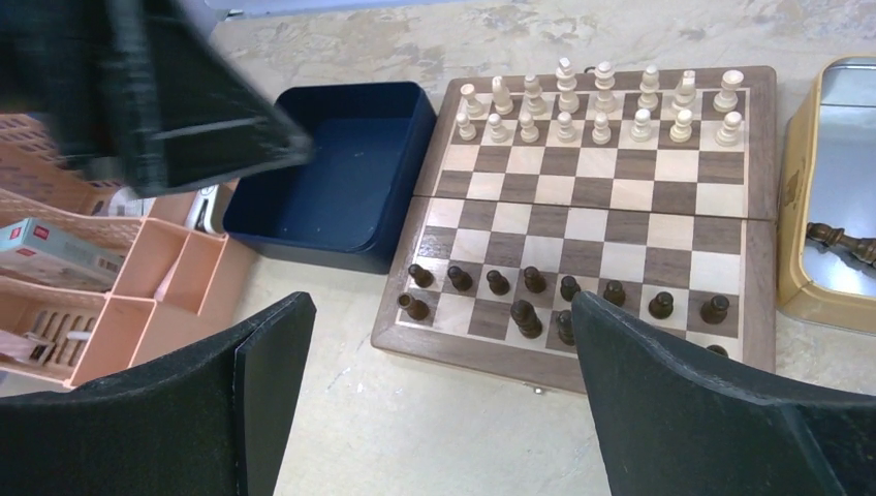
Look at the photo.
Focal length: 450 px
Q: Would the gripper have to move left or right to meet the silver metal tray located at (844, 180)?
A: right
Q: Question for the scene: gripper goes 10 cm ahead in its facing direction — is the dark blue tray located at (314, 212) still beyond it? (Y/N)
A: Y
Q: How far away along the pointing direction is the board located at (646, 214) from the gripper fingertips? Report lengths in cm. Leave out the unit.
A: 15.9
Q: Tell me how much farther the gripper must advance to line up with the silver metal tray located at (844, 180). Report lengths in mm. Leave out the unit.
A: 168
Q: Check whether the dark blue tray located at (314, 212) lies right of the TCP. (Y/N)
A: N
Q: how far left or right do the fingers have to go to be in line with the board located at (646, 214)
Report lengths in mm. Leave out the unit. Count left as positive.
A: -156
